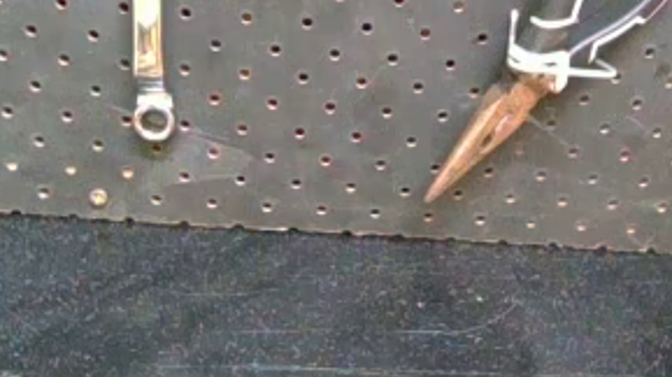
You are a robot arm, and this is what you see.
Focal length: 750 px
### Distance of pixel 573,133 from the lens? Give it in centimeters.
~35.6 cm

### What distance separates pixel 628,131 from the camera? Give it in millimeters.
~355 mm

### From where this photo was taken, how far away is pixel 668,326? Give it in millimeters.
~346 mm

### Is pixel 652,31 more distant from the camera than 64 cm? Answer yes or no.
No

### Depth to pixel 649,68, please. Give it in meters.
~0.340 m

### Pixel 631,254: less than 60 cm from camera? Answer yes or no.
Yes

